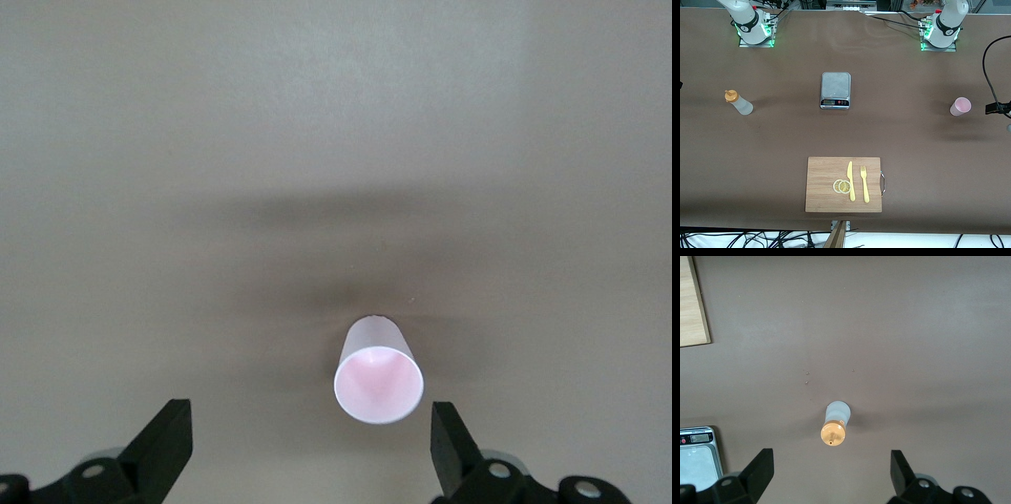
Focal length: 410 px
How far away along the pointing direction is the cup at (378, 370) from the gripper fingertips?
[A] 117 mm
[B] 240 mm
[C] 57 mm
[D] 27 mm
Answer: B
If the gripper were to line up with the cup at (378, 370), would it shift left or right?
[A] right
[B] left
Answer: A
